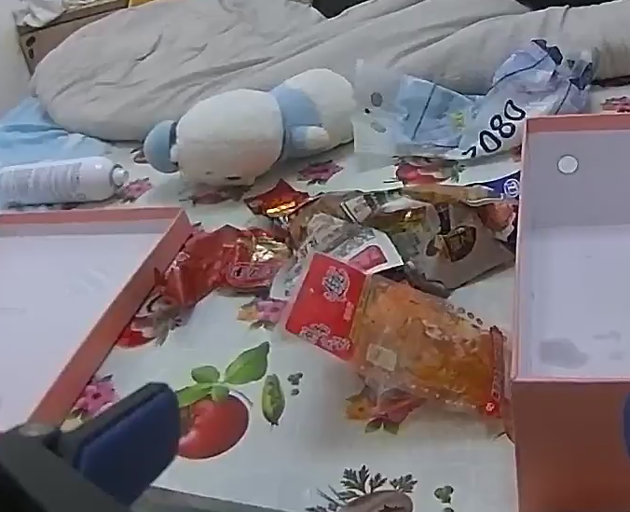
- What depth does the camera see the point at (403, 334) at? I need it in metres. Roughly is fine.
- around 0.48 m
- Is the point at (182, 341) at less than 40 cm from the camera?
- no
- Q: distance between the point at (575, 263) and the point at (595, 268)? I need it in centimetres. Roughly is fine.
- around 2 cm
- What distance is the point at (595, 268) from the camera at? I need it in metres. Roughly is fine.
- around 0.57 m
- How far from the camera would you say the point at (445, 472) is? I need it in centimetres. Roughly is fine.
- around 43 cm
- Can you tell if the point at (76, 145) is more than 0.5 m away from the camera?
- yes
